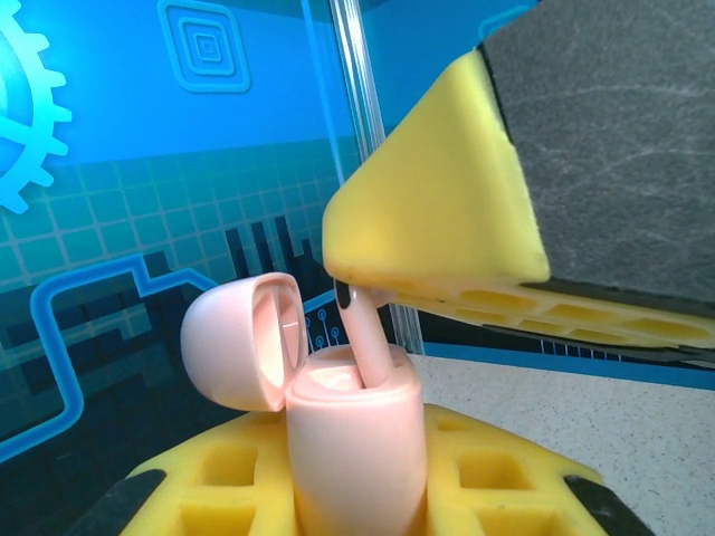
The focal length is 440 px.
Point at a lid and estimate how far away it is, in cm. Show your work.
Position in the image: (240, 341)
Opposite edges: (236, 280), (252, 410)
Size in pixels = √((252 - 236)² + (410 - 280)²) = 131 px
Real size ≈ 2.1 cm
Distance = focal length · real size / size in pixels = 440 · 2.1 / 131 = 7.1 cm
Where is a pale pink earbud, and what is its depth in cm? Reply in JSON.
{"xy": [368, 336], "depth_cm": 7.1}
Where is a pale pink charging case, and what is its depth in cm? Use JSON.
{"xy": [355, 448], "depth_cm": 5.9}
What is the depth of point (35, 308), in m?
0.42
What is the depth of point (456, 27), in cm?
64.6
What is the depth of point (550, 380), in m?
0.61
